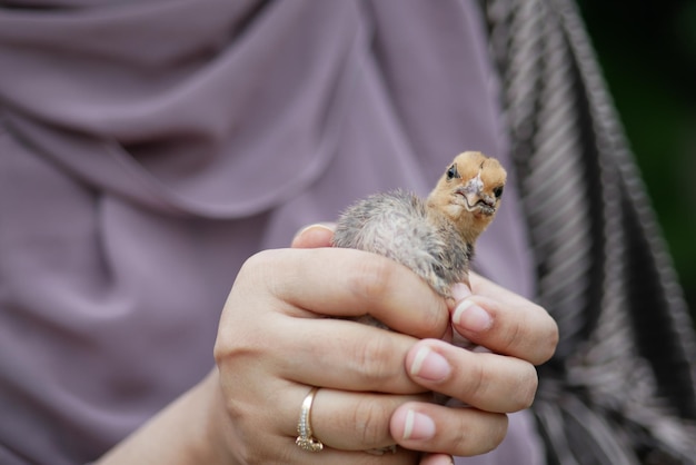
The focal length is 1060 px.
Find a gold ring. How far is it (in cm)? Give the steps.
Position in the image: (306, 425)
Endpoints: (307, 451), (312, 387)
Size in pixels = sqrt((312 - 307)**2 + (451 - 387)**2) = 64 px
Actual size ~ 1.9 cm
Distance = focal length * actual size / size in pixels = 1060 * 1.9 / 64 = 31.5 cm
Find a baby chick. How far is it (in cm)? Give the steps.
Position in the image: (429, 220)
Endpoints: (334, 245), (503, 187)
Size in pixels = sqrt((503 - 334)**2 + (245 - 187)**2) = 179 px
Actual size ~ 5.6 cm
Distance = focal length * actual size / size in pixels = 1060 * 5.6 / 179 = 33.2 cm
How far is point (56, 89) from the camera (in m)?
0.423
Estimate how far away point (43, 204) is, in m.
0.422
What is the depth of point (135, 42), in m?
0.428
